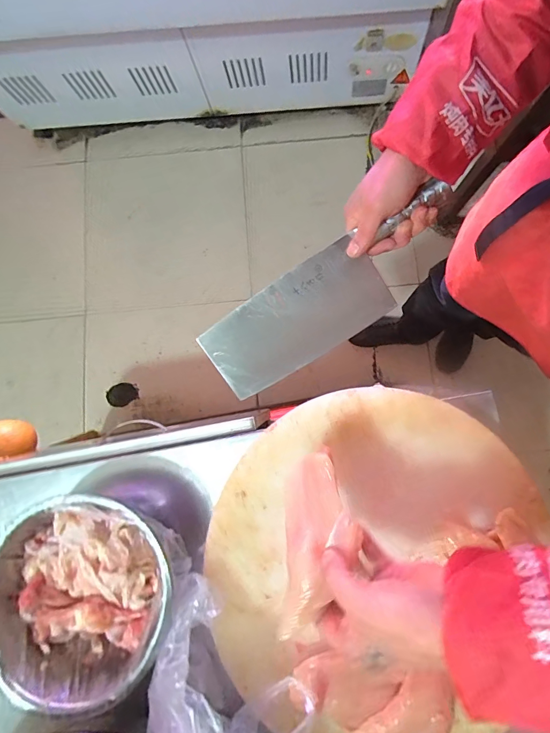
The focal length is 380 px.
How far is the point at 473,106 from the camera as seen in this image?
318mm

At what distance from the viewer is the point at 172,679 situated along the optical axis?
0.409 m

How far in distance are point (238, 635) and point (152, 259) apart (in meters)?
1.239

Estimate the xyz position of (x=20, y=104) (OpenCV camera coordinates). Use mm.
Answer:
(-831, -868, 1230)

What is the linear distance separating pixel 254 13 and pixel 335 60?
308mm

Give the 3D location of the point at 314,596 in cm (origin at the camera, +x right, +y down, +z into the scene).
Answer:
(3.6, 18.9, 34.9)

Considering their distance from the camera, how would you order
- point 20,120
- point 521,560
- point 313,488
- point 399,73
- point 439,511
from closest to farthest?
1. point 521,560
2. point 313,488
3. point 439,511
4. point 399,73
5. point 20,120

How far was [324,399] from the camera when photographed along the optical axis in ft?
1.594

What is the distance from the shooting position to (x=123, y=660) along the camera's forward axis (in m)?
0.485

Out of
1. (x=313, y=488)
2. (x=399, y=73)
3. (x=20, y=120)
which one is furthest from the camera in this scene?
(x=20, y=120)

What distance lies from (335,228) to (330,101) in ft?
1.504

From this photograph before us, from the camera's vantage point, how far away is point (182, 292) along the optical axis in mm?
1386

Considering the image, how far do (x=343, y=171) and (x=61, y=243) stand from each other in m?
1.112

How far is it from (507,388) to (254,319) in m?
1.146

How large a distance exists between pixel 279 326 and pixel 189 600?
1.023 feet

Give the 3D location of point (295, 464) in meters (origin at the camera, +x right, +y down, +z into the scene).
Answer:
(0.028, 0.115, 0.487)

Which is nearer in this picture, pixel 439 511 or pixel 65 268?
pixel 439 511

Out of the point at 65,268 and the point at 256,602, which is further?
the point at 65,268

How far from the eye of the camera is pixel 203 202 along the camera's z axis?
4.627 ft

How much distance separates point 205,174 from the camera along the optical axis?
138.5 cm

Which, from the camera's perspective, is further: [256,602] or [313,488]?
[256,602]

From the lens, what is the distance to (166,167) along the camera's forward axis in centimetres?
139.7

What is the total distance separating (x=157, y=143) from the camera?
4.537 feet
